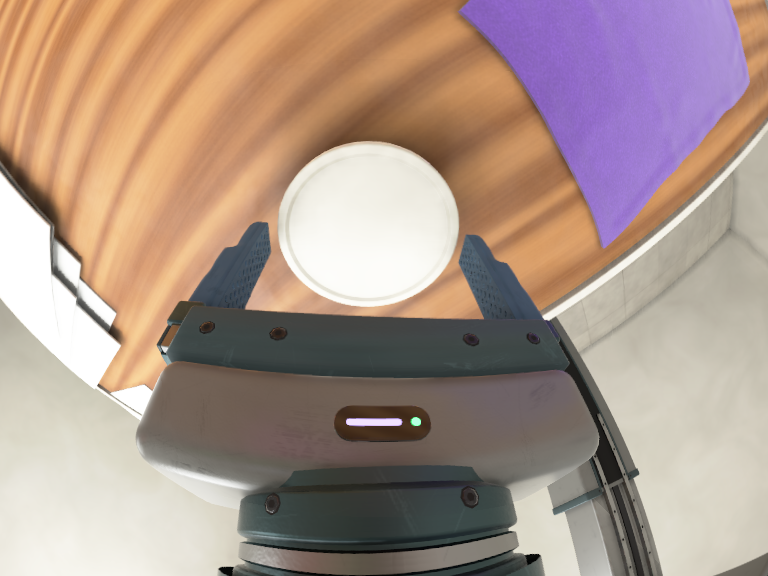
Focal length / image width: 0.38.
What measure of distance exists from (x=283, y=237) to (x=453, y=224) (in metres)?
0.099

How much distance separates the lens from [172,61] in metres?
0.114

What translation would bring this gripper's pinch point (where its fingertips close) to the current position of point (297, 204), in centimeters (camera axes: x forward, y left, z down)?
(-1.0, 3.8, -2.0)

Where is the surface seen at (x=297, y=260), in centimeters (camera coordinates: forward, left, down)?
(17.3, 5.3, -1.7)

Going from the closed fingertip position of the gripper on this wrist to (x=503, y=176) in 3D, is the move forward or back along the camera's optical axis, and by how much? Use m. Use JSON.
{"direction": "forward", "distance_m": 0.022}

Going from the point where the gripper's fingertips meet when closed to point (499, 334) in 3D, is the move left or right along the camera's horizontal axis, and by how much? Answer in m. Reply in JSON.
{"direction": "right", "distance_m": 0.042}

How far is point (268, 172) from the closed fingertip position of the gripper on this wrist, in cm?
8.5

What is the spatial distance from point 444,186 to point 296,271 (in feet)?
0.332

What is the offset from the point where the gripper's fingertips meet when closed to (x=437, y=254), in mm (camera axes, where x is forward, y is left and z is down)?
(15, -42, 5)

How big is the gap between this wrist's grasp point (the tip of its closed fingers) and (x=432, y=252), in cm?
4.1

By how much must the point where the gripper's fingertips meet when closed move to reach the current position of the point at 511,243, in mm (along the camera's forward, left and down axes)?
(56, -112, -10)

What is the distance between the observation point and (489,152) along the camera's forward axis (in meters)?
0.173

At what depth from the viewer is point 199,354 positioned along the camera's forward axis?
6.0 centimetres

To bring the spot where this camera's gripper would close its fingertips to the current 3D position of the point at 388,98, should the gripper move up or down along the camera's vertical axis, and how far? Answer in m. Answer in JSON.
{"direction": "up", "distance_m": 0.088}

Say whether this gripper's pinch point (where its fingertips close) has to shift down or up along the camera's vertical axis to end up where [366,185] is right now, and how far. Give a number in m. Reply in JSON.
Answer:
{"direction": "up", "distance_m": 0.028}

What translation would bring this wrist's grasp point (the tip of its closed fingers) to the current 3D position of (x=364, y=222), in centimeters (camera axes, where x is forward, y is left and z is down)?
(-0.1, 0.2, -1.1)

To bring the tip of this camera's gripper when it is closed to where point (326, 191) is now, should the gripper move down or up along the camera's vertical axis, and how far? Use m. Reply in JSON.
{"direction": "up", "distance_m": 0.025}

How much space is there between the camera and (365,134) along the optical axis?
0.538 feet

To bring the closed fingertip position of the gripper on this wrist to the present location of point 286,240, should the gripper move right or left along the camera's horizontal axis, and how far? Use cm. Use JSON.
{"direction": "left", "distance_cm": 4.7}

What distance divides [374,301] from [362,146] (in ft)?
0.328
